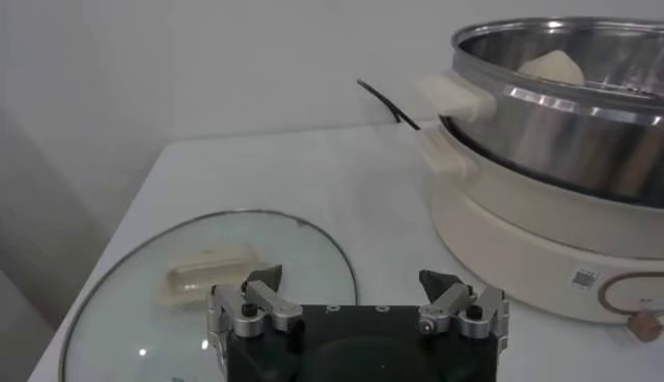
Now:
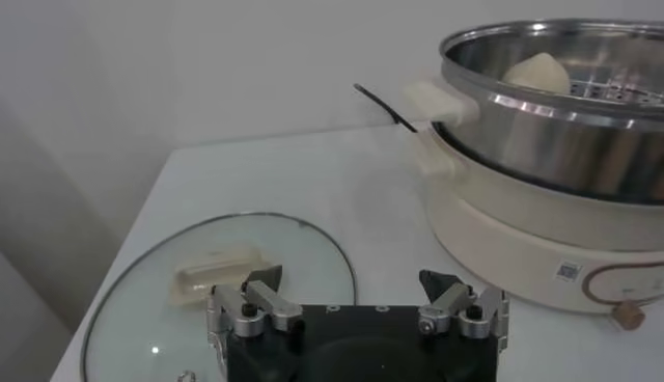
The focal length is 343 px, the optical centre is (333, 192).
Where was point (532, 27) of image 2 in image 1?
[547, 24]
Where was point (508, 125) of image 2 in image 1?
[524, 120]
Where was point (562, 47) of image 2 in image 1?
[576, 46]
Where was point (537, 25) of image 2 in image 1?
[552, 22]
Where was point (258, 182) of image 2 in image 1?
[255, 178]
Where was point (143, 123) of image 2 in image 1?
[137, 114]
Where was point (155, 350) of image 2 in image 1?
[142, 352]
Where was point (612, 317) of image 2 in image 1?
[628, 327]
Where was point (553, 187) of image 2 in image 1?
[572, 188]
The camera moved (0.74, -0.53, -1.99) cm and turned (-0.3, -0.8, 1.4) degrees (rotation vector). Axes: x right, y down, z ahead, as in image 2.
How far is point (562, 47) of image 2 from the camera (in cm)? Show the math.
Match in image 1: (576, 46)
Lens distortion: small
Corrected for the turn = (576, 46) rotated by (0.3, 0.8, -1.4) degrees = (580, 36)
Parallax in x = 580 - 562 = 18 px
Pixels from centre = 580 - 333 = 247 px
Depth = (focal length · move right - pixels from centre · move ahead) / parallax = (343 · 0.74 - 247 · (-1.99)) / 18 = (253.82 - (-491.53)) / 18 = 745.35 / 18 = 41.4 cm
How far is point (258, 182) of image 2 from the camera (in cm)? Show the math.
Match in image 1: (255, 178)
Lens distortion: small
Corrected for the turn = (255, 178) rotated by (0.3, 0.8, -1.4) degrees = (260, 178)
Parallax in y = 178 - 182 = -4 px, too small to triangulate
Depth by eye ≈ 57.4 cm
